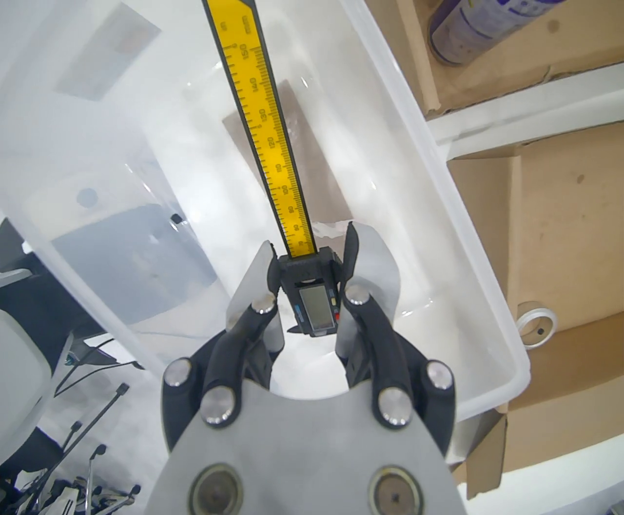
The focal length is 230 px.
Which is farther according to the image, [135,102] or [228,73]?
[135,102]

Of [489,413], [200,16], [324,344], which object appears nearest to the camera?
[200,16]

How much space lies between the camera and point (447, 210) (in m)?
0.10

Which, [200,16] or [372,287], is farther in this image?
[200,16]

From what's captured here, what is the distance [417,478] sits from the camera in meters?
0.04

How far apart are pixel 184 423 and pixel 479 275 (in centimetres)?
13.3

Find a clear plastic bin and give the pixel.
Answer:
(439, 181)

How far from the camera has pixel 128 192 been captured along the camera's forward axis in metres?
0.20

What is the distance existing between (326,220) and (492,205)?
0.382ft

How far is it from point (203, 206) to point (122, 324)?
0.11m

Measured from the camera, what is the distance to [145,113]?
178mm

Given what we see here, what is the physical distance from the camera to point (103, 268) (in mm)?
151

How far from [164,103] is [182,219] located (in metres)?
0.09

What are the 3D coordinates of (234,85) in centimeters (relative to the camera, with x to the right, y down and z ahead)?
(-2.7, -5.8, 8.2)

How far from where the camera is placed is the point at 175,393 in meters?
0.06

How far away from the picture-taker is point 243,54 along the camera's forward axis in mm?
77

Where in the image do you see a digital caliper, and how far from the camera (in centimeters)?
(314, 305), 12.5 centimeters

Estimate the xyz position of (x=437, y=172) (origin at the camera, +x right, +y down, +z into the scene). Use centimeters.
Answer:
(5.5, -3.2, 9.9)

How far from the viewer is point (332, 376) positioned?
0.853 feet
